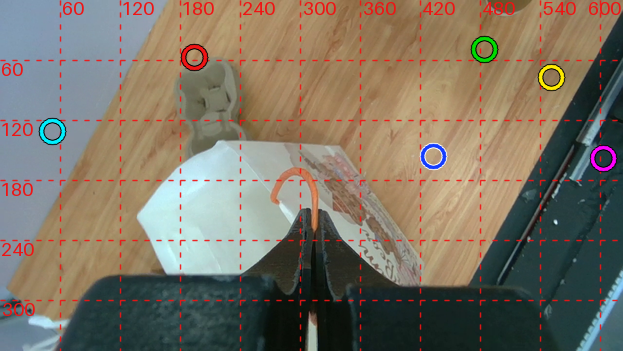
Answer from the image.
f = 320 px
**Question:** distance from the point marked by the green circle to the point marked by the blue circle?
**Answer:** 186mm

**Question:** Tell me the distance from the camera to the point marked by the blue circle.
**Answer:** 489mm

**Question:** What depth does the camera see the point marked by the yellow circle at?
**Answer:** 469mm

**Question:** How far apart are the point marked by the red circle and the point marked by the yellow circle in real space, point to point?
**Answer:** 592mm

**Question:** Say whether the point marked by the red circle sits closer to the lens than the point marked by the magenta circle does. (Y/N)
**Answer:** N

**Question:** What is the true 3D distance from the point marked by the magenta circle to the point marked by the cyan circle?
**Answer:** 864mm

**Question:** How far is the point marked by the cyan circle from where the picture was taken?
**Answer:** 533mm

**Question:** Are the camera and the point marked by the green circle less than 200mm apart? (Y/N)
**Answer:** N

